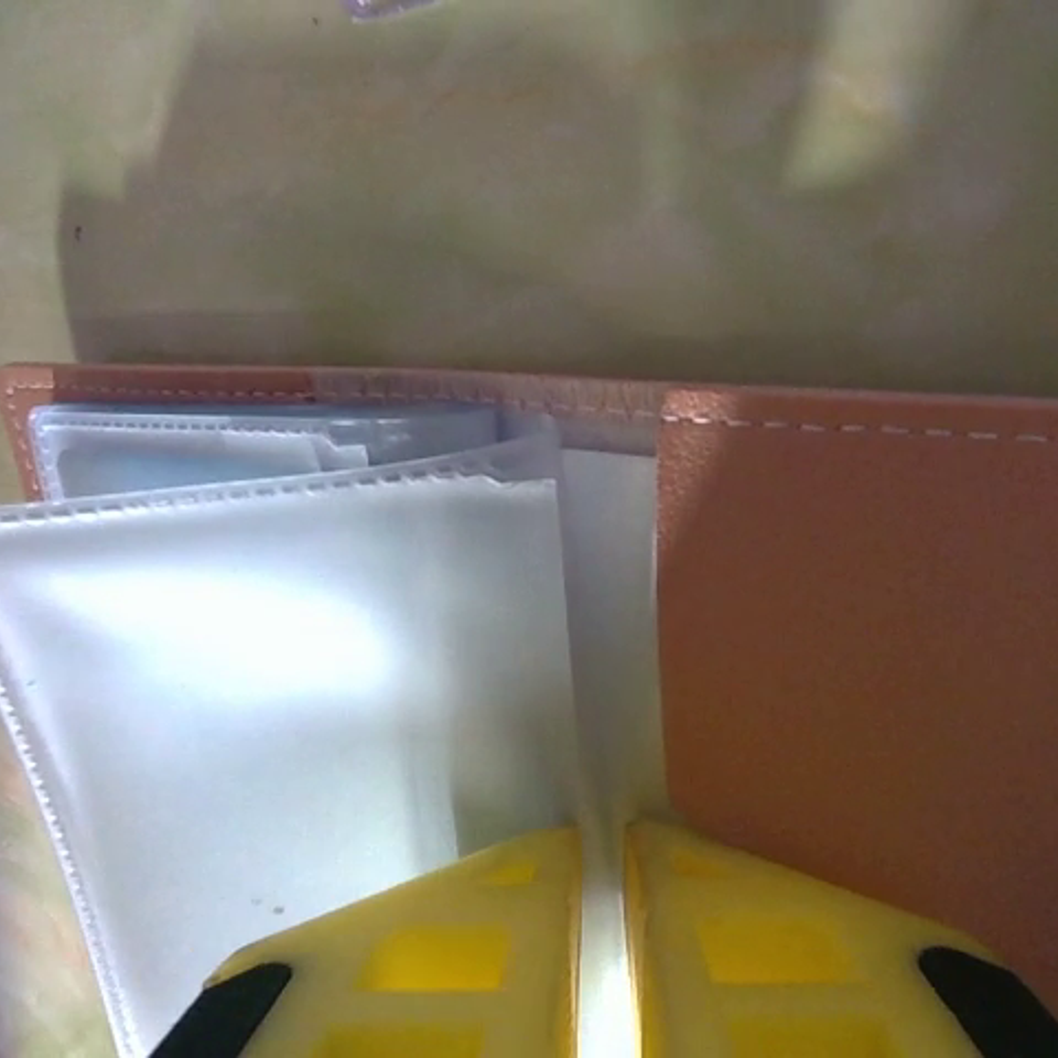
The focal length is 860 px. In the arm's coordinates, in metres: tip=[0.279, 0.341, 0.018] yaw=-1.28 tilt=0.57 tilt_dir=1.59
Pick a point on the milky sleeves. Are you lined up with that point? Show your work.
Milky sleeves: at (274, 662)
Spot straight below the gripper: (612, 857)
Error right in the picture ≈ -0.037 m
Error up in the picture ≈ 0.020 m
Picture right, in the arm's axes = (cos(yaw), sin(yaw)) = (cos(-1.28), sin(-1.28)) = (0.287, -0.958)
Picture up, in the arm's axes = (-sin(yaw), cos(yaw)) = (0.958, 0.287)
Move = error right × picture right + error up × picture up = -0.037 × (0.287, -0.958) + 0.020 × (0.958, 0.287) = (0.009, 0.041) m
New position = tip + move = (0.279, 0.341) + (0.009, 0.041) = (0.288, 0.382) m
Distance to move = √(0.009² + 0.041²) = 0.042 m
Lined up (within 0.02 m)? 0.042 ≥ 0.02, so no
